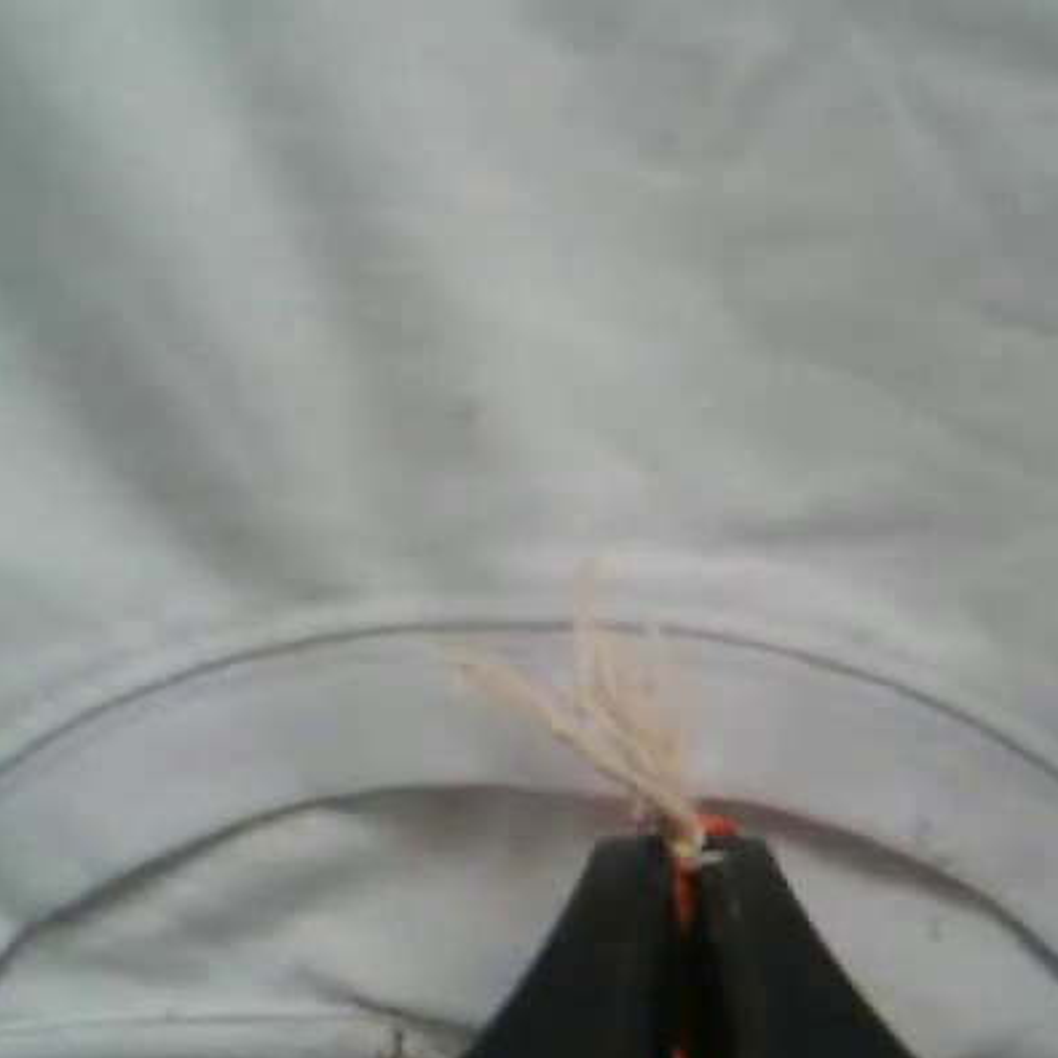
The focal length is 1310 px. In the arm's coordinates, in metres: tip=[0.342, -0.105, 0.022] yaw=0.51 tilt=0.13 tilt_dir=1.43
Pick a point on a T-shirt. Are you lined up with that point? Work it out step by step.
T-shirt: at (1029, 381)
Where the gripper would land: (669, 807)
Gap right in the picture ≈ 0.041 m
Gap up in the picture ≈ 0.046 m
Picture right, in the arm's axes = (cos(yaw), sin(yaw)) = (cos(0.51), sin(0.51)) = (0.873, 0.488)
Picture up, in the arm's axes = (-sin(yaw), cos(yaw)) = (-0.488, 0.873)
Move = gap right × picture right + gap up × picture up = 0.041 × (0.873, 0.488) + 0.046 × (-0.488, 0.873) = (0.013, 0.060) m
Target = tip + move = (0.342, -0.105) + (0.013, 0.060) = (0.355, -0.045) m
Distance to move = √(0.013² + 0.060²) = 0.061 m
Lined up (within 0.02 m)? 0.061 ≥ 0.02, so no
